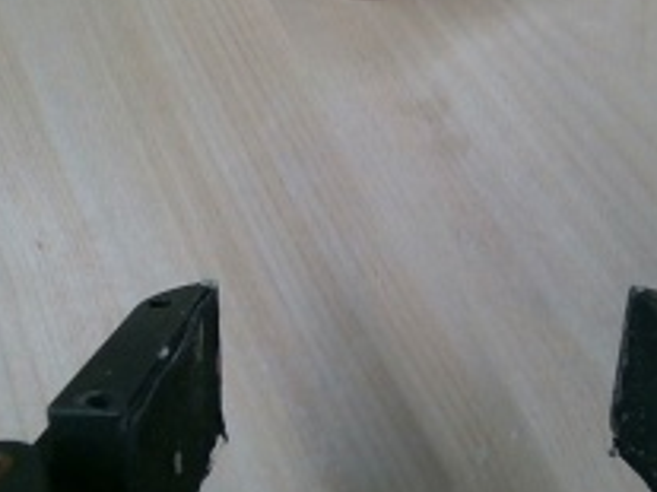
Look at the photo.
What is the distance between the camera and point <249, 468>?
Around 13.8 centimeters
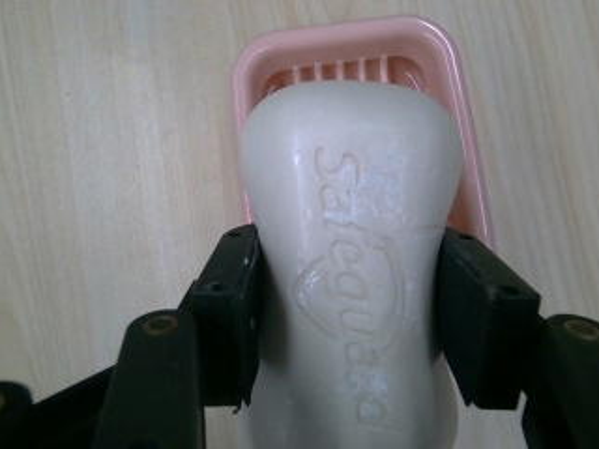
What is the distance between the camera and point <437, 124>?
Around 8.1 centimeters
